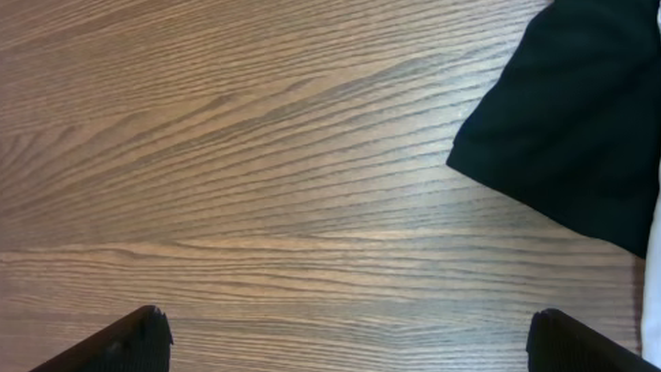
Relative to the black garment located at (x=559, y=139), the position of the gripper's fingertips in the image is lower.
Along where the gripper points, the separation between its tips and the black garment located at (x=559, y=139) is 18 cm.
